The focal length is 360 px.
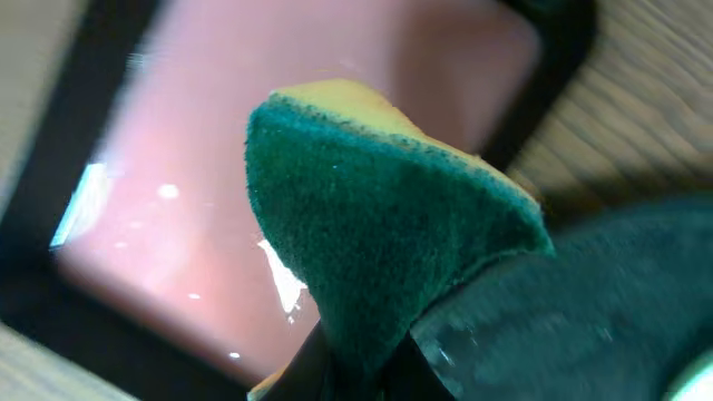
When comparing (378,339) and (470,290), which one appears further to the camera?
(470,290)

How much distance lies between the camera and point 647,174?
18.6 centimetres

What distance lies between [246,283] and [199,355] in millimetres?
59

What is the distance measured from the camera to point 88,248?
209mm

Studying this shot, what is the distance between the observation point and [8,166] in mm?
206

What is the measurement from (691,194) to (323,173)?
0.699 feet

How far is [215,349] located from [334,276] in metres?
0.19

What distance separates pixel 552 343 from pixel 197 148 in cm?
22.6

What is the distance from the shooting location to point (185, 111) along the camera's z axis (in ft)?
0.62

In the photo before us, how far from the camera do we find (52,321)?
0.633 feet

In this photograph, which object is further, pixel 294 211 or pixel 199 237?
pixel 199 237

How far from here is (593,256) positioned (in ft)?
0.63

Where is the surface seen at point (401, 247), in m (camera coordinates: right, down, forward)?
(0.008, 0.009, 0.069)

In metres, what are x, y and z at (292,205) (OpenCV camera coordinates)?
(-0.013, 0.001, 0.073)

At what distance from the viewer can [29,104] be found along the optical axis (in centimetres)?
19.8

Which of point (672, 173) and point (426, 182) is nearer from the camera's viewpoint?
point (426, 182)

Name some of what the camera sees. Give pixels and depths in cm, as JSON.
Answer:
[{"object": "sponge", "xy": [368, 212], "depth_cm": 6.8}]

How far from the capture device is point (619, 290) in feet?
0.64
